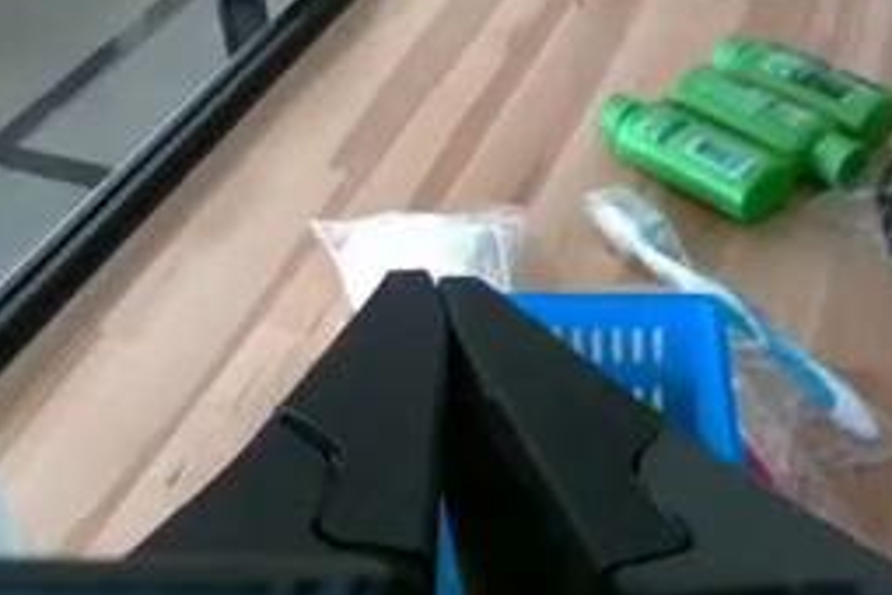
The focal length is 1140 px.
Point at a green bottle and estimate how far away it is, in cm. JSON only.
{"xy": [659, 138], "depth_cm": 53.8}
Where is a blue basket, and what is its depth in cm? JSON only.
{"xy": [645, 334], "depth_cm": 40.7}
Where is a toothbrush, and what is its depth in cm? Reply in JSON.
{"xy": [638, 229], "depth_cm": 50.4}
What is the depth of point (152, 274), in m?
0.55
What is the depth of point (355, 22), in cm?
74.6
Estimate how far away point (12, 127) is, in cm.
259.7
